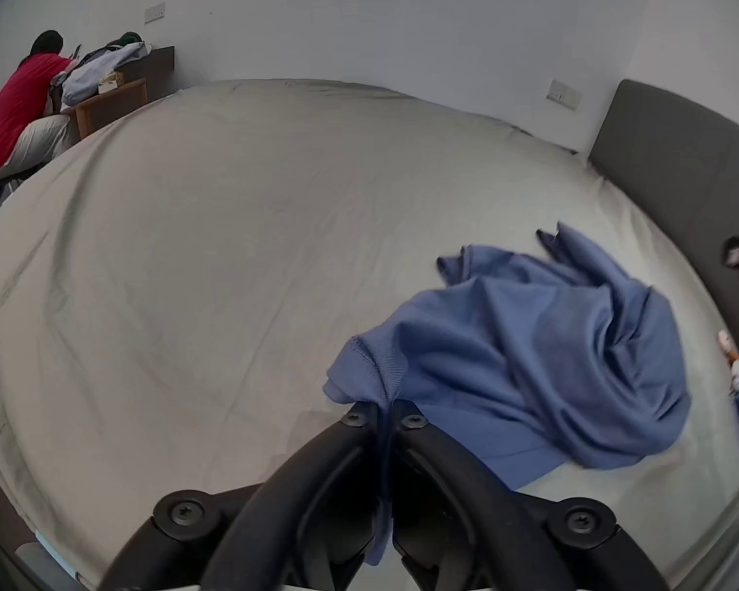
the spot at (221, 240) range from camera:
255 millimeters.
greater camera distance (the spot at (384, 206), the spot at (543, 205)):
The spot at (543, 205).
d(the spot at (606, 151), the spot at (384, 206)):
1306 millimeters.
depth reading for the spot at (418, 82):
978 millimeters.
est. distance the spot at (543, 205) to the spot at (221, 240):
527 millimeters.
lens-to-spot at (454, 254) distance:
291 millimeters.
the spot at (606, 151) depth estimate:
852 millimeters.
